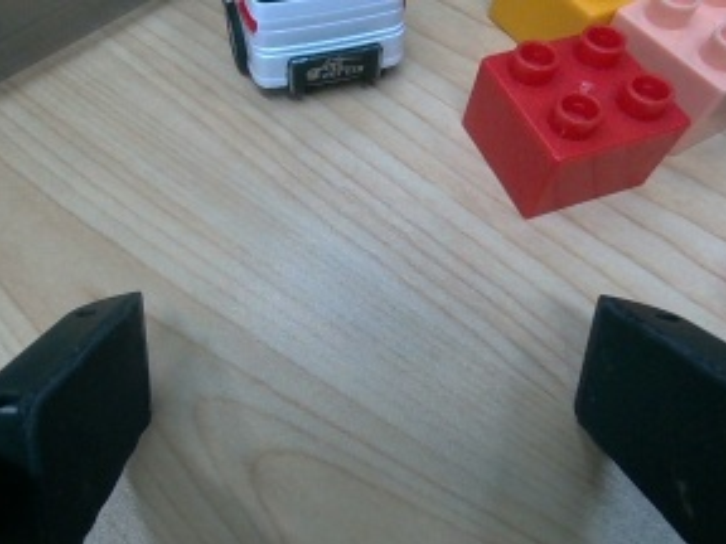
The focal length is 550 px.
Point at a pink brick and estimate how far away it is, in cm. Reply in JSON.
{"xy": [722, 51], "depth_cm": 11.4}
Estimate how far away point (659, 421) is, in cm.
7.2
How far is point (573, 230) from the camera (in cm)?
12.0
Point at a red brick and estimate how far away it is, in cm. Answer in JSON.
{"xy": [573, 114], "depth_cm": 11.1}
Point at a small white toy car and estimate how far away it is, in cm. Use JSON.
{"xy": [318, 39], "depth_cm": 12.7}
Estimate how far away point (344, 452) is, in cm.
9.8
